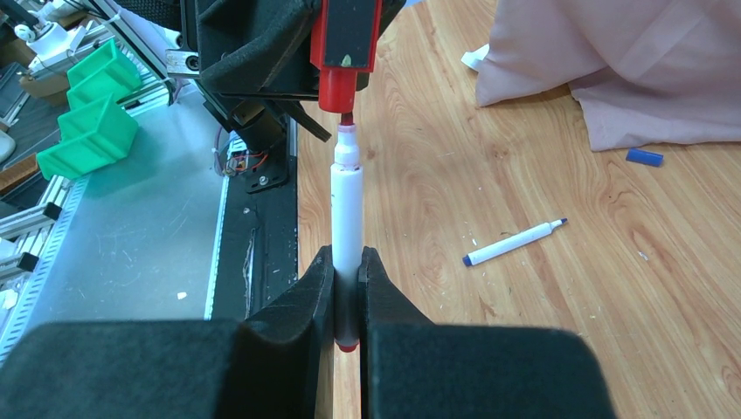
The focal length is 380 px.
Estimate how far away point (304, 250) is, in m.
0.48
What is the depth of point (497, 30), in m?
0.41
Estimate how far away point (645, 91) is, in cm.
41.2
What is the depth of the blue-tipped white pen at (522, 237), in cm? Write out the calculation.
Physical size ~ 11.1 cm
Opposite edges: (464, 262), (566, 220)
Size in pixels = sqrt((566 - 464)**2 + (262 - 220)**2) = 110 px
Depth = focal length * physical size / size in pixels = 380 * 11.1 / 110 = 38.3 cm
